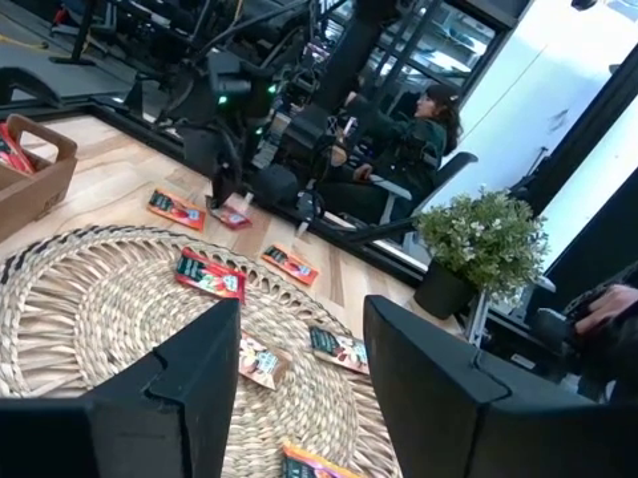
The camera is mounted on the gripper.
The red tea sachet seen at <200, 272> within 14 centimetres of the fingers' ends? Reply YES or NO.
NO
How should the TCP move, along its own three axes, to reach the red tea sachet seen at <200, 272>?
left 7.9 centimetres, down 12.6 centimetres and forward 31.3 centimetres
